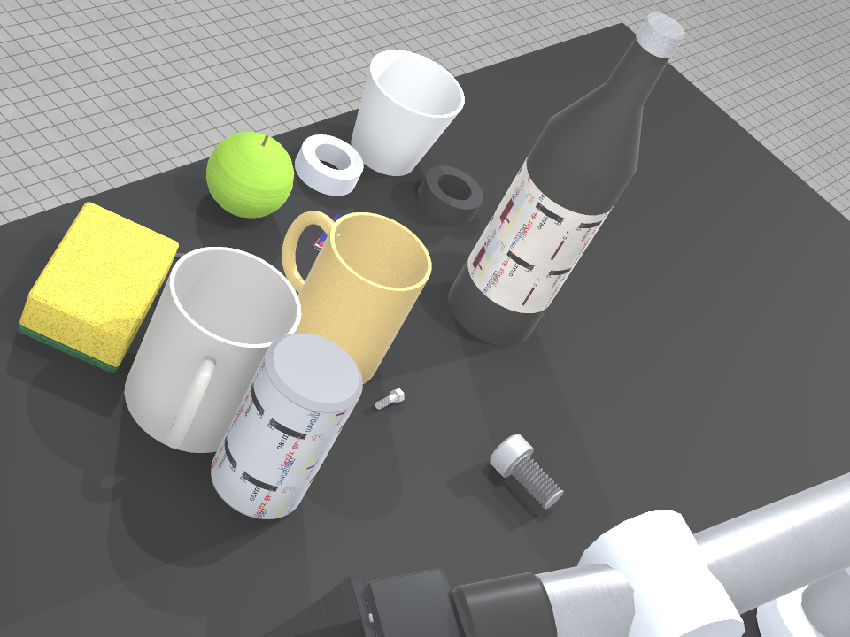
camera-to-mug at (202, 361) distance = 40 inches
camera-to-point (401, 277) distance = 46 inches
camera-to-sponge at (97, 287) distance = 43 inches
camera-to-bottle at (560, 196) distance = 46 inches
